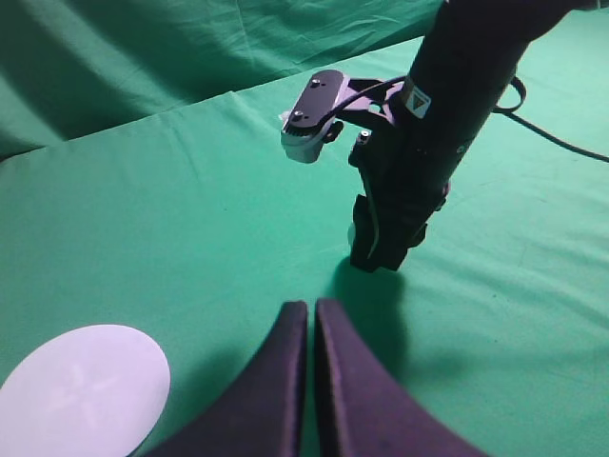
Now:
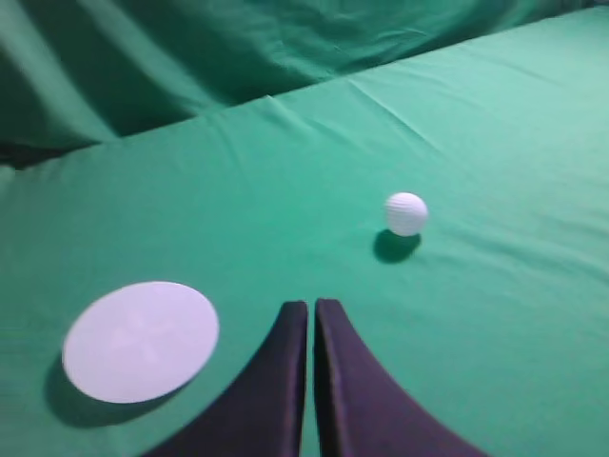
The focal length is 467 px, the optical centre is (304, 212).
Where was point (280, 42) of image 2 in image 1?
[243, 33]
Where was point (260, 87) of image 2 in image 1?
[223, 81]
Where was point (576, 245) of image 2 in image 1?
[558, 273]
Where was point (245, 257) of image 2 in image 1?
[202, 288]
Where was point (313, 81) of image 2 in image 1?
[279, 74]
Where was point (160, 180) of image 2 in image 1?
[109, 192]
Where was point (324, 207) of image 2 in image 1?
[289, 226]
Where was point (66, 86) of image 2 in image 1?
[1, 85]
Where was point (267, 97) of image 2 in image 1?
[230, 93]
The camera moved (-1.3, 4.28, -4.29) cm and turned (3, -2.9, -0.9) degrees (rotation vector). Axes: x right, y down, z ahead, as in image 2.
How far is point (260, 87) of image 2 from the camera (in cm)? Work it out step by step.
Match in image 1: (223, 81)
Lens distortion: small
Corrected for the turn = (223, 81) rotated by (-3, 2.9, 0.9) degrees = (250, 107)
Disparity in y = 107 - 87 = 20 px
Pixels from centre = 107 - 212 = -105 px
Depth = (focal length * move down - pixels from centre * move ahead) / disparity = (467 * 4.28 - (-105) * (-4.29)) / 20 = (1998.76 - 450.45) / 20 = 1548.31 / 20 = 77.4 cm
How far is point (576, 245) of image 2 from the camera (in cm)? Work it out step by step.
Match in image 1: (558, 273)
Lens distortion: small
Corrected for the turn = (558, 273) rotated by (-3, 2.9, 0.9) degrees = (591, 305)
Disparity in y = 305 - 245 = 60 px
Pixels from centre = 305 - 212 = 93 px
Depth = (focal length * move down - pixels from centre * move ahead) / disparity = (467 * 4.28 - 93 * (-4.29)) / 60 = (1998.76 - (-398.97)) / 60 = 2397.73 / 60 = 40.0 cm
